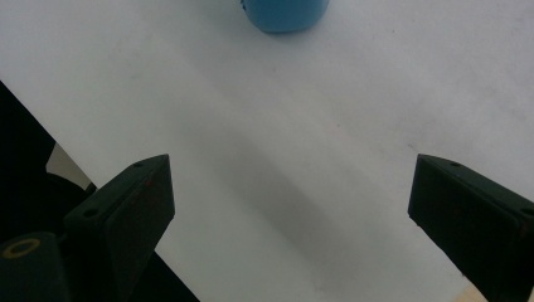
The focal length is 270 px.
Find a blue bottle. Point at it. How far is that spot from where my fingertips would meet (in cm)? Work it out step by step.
Where the fingertips would meet: pixel (288, 166), depth ≈ 11.2 cm
Blue bottle: pixel (278, 15), depth ≈ 12.6 cm
Ahead = object depth - fingertip depth = 12.6 - 11.2 = 1.4 cm
Right of the fingertips ≈ -0.3 cm
Down from the fingertips ≈ -6.9 cm
Straight-line distance = √(ahead² + right² + down²) = √(1.4² + (-0.3)² + (-6.9)²) = 7.0 cm
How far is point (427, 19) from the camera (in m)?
0.14
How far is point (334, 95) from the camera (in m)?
0.15
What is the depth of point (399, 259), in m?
0.14
